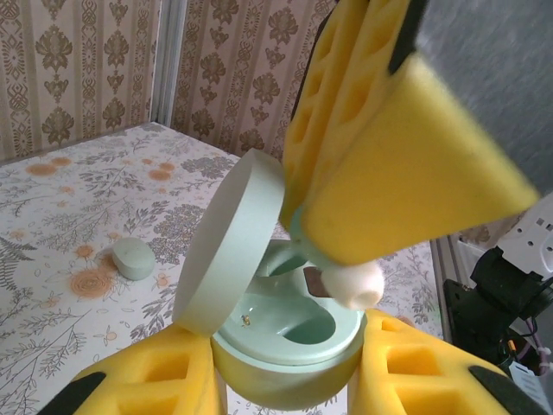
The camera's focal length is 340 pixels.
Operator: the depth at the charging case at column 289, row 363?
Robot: Its depth is about 6.6 cm.
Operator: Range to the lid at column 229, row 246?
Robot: Looks like 6.0 cm.
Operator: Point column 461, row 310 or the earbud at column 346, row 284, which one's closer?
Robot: The earbud at column 346, row 284, by the look of it.
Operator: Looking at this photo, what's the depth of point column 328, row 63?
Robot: Close to 8.3 cm.
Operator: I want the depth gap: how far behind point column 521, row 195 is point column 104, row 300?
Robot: Point column 104, row 300 sits 31.3 cm further back.
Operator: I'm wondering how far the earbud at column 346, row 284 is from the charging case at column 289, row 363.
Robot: Approximately 2.0 cm.
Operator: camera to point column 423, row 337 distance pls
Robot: Around 7.2 cm.
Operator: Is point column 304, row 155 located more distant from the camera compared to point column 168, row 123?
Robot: no
